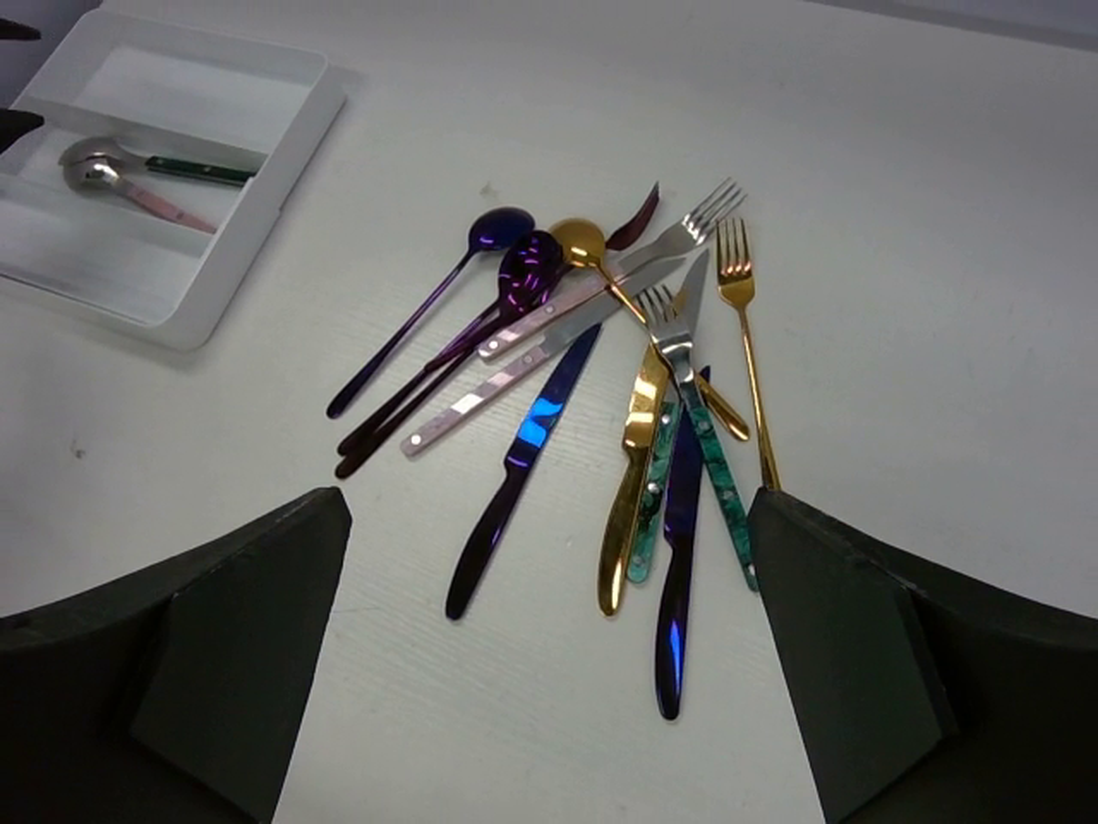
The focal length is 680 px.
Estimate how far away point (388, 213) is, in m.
0.522
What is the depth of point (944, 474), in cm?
39.9
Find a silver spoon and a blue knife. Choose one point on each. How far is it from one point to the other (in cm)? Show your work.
Silver spoon: at (96, 175), depth ≈ 56.1 cm
Blue knife: at (546, 411), depth ≈ 44.3 cm
Gap in the image plane ≈ 42.6 cm
Depth gap = 56.1 - 44.3 = 11.8 cm
Total distance = √(gap in the image plane² + depth gap²) = √(42.6² + 11.8²) = 44.2 cm
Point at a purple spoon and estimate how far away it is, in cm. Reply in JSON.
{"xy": [505, 224], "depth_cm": 49.4}
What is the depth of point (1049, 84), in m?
0.487
